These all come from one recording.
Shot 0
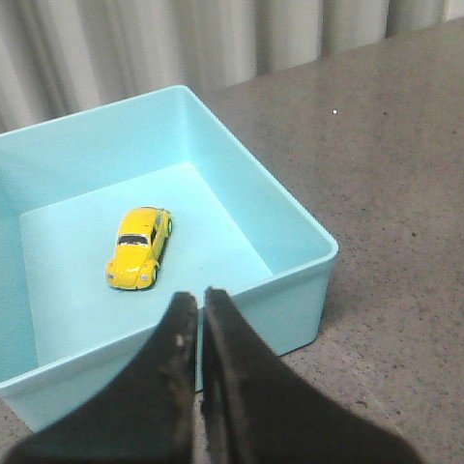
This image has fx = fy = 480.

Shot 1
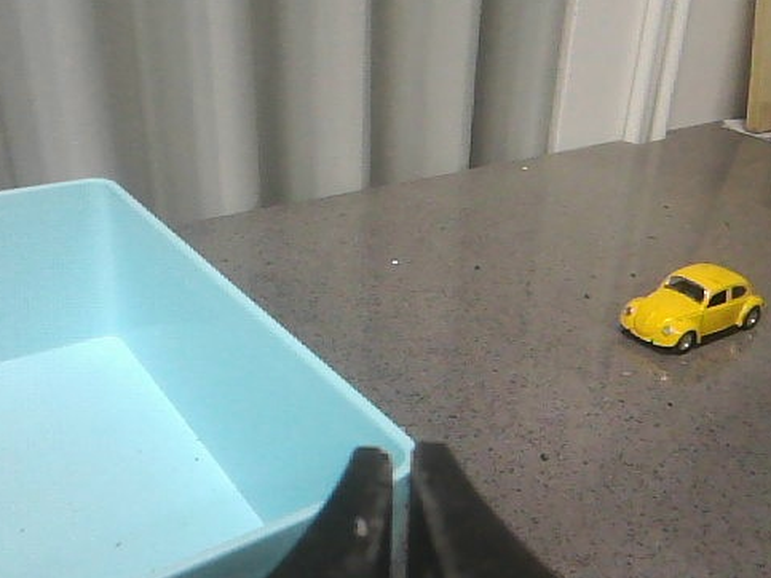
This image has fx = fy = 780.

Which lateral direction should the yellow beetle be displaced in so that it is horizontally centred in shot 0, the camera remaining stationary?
right

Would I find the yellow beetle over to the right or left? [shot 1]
right

